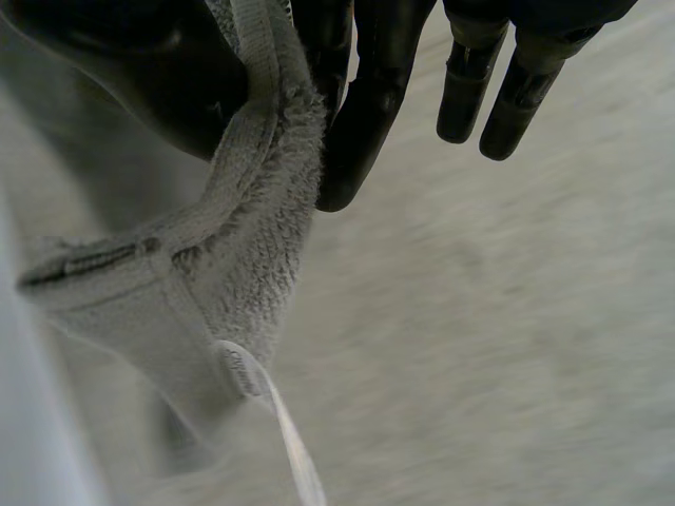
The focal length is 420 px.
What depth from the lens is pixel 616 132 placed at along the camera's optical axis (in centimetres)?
60.5

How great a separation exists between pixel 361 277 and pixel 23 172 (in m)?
0.512

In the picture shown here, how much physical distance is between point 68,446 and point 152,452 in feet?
0.341

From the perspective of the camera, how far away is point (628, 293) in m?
0.565

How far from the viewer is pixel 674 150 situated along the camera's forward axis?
1.974 ft

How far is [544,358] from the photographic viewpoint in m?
0.549

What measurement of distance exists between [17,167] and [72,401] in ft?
1.136

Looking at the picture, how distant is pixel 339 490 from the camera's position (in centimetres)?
51.9

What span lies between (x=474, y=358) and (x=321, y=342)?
0.204 metres

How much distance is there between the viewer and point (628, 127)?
60.6 centimetres

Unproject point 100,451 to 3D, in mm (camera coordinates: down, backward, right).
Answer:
(261, -530, -300)

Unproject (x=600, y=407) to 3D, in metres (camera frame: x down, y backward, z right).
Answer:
(0.207, -0.539, 0.349)

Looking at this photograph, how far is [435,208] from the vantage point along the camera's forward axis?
583 mm

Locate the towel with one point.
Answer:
[244, 242]

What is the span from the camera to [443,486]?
20.49 inches
